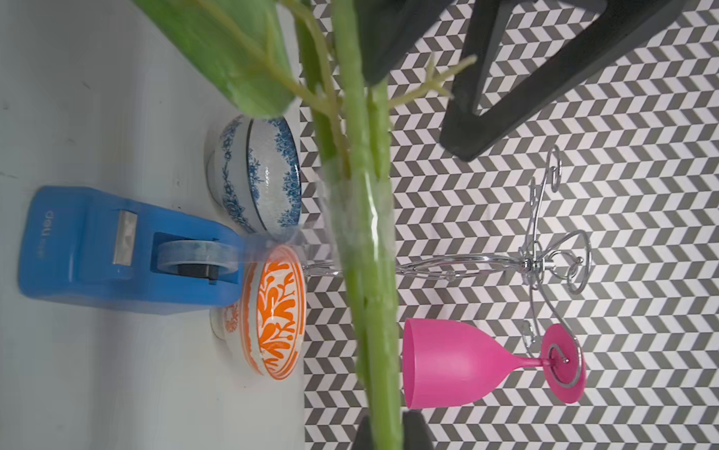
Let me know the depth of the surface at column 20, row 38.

~17.8 centimeters

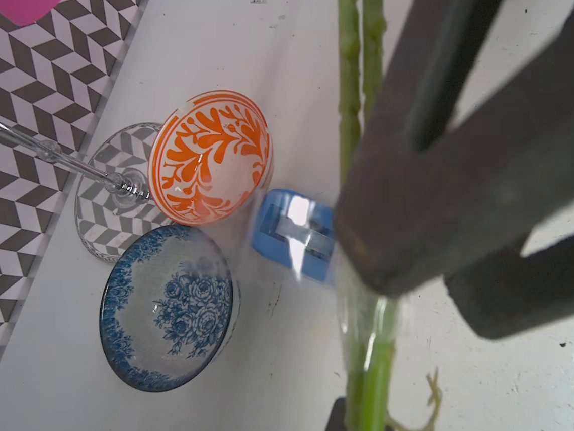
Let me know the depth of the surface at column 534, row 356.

~21.7 centimeters

